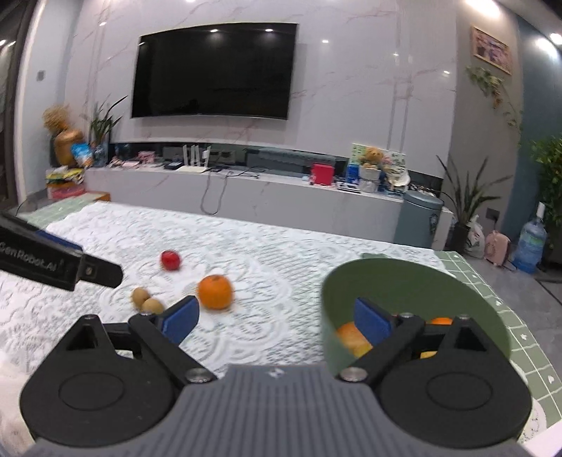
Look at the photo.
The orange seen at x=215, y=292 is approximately 4.5 centimetres in width.
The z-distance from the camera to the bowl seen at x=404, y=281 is 28.8 centimetres.
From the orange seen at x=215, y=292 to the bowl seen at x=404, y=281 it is 22.4 centimetres.
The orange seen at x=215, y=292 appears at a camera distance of 29.2 centimetres.
